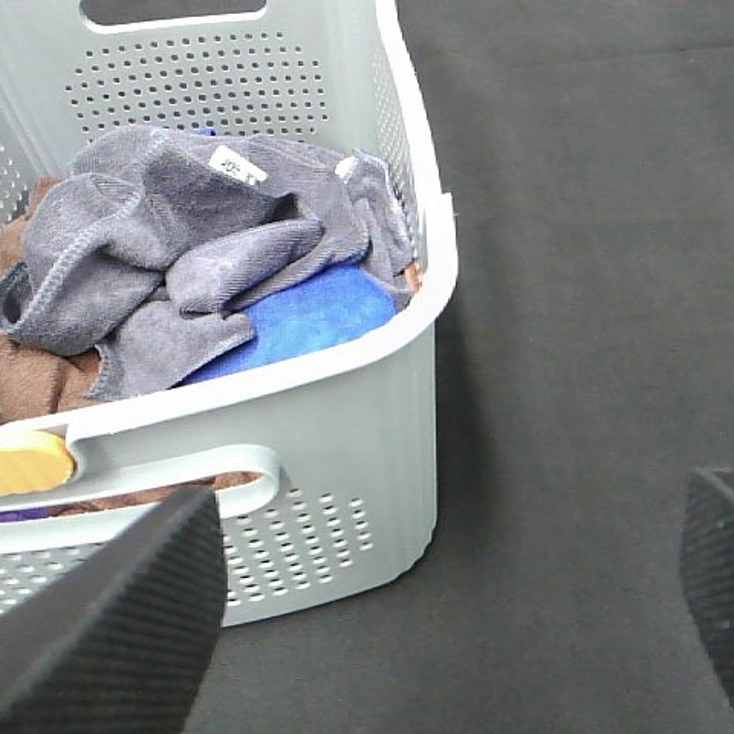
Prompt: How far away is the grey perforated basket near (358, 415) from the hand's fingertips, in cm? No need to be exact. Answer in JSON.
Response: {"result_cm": 13}

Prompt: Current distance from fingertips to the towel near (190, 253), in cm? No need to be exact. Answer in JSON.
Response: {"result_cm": 32}

